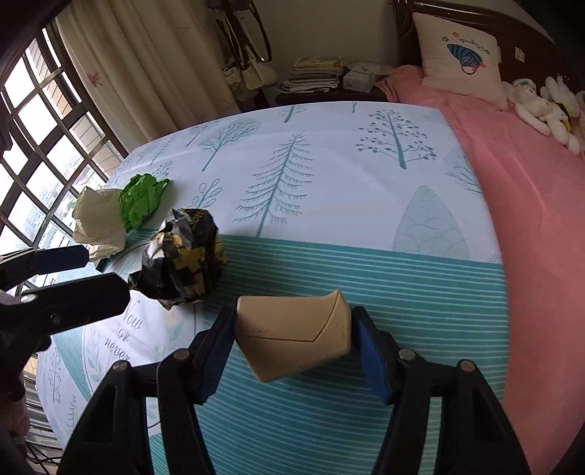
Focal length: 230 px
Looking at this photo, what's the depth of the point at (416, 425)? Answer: About 41 millimeters.
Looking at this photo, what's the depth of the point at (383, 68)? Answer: About 641 millimeters.
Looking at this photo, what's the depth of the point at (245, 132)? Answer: About 274 millimeters.
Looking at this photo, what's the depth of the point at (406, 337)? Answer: About 111 millimeters.
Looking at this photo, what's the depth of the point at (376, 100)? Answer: About 626 millimeters.
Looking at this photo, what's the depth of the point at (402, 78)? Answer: About 573 millimeters.
